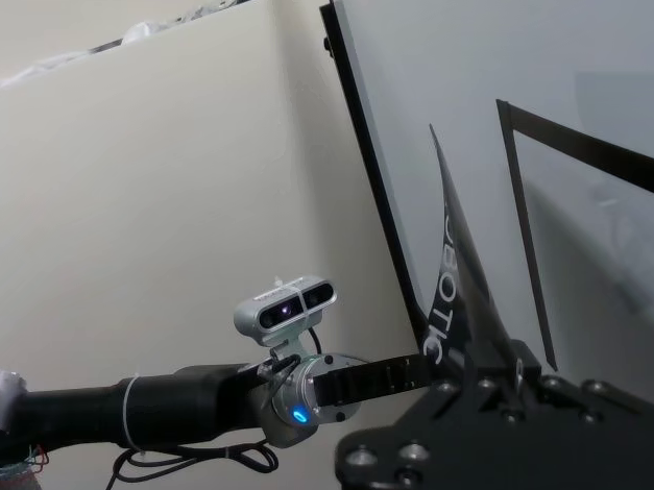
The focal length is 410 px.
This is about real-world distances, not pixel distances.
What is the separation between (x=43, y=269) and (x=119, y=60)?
41.3cm

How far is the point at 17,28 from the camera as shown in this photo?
2.642 ft

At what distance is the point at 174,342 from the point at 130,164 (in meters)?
0.347

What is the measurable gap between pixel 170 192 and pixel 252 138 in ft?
0.596

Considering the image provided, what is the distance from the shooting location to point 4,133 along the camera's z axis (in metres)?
0.746

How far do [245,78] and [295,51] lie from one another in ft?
0.324

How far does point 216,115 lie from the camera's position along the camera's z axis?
73.4 cm

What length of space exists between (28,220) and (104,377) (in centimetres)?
33.4

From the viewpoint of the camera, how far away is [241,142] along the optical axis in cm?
74.0

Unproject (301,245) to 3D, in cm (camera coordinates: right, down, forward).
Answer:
(-4.7, 0.1, 77.1)

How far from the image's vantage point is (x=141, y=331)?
79.6 cm

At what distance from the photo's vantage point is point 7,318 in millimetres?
790

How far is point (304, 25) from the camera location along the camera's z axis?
707mm

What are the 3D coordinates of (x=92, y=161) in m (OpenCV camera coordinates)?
(-0.427, -0.153, 0.748)

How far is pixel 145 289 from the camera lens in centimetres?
78.2

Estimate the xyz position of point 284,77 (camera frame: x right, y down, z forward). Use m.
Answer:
(-0.075, -0.292, 0.721)

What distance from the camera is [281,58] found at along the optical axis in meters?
0.716

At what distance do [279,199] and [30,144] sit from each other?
461mm
